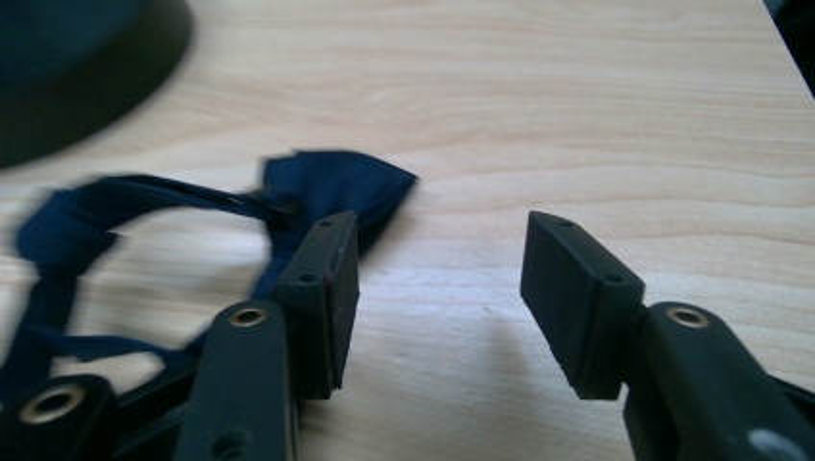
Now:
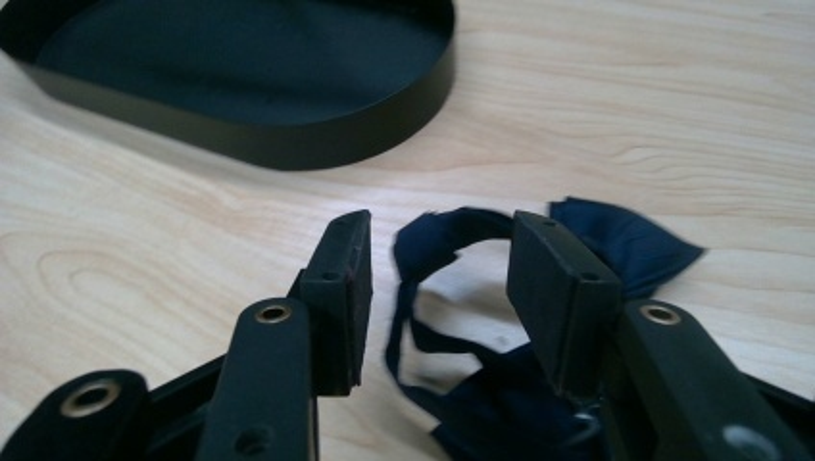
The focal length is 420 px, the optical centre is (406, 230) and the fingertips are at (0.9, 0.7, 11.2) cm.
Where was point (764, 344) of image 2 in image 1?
[487, 267]
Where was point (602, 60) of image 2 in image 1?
[352, 7]
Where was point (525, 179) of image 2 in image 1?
[256, 141]
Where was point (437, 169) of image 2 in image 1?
[157, 147]
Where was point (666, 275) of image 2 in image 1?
[386, 215]
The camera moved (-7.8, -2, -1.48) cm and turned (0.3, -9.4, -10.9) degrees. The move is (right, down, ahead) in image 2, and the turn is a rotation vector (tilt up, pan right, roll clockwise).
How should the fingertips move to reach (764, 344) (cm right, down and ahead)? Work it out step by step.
In image 1: (487, 267)
Lens distortion: small
With the camera's turn undone = (487, 267) rotated by (-0.3, 9.4, 10.9) degrees = (552, 293)
Shift in x = 552 − 764 = -212 px
Pixels from centre = 552 − 406 = 146 px
Depth = (focal length × move right − pixels from centre × move ahead) ÷ shift = (420 × (-7.8) − 146 × (-1.48)) ÷ (-212) = (-3276 − (-216.08)) ÷ (-212) = -3059.92 ÷ (-212) = 14.4 cm
Right of the camera ≈ 12.4 cm
Down from the camera ≈ 4.0 cm
Offset = (right, down, depth) − fingertips = (12.4, 4.0, 14.4) − (0.9, 0.7, 11.2) = (11.5, 3.3, 3.2) cm
Between the fingers? no
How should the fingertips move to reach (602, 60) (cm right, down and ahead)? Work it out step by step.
In image 1: (352, 7)
Lens distortion: small
With the camera's turn undone = (352, 7) rotated by (-0.3, 9.4, 10.9) degrees = (464, 10)
Shift in x = 464 − 602 = -138 px
Pixels from centre = 464 − 406 = 58 px
Depth = (focal length × move right − pixels from centre × move ahead) ÷ shift = (420 × (-7.8) − 58 × (-1.48)) ÷ (-138) = (-3276 − (-85.84)) ÷ (-138) = -3190.16 ÷ (-138) = 23.1 cm
Right of the camera = (x − centre x) × depth ÷ focal length = (602 − 406) × 23.1 ÷ 420 = 10.8 cm
Down from the camera = (y − centre y) × depth ÷ focal length = (60 − 230) × 23.1 ÷ 420 = -9.4 cm
Offset = (right, down, depth) − fingertips = (10.8, -9.4, 23.1) − (0.9, 0.7, 11.2) = (9.9, -10.1, 11.9) cm
Between the fingers? no
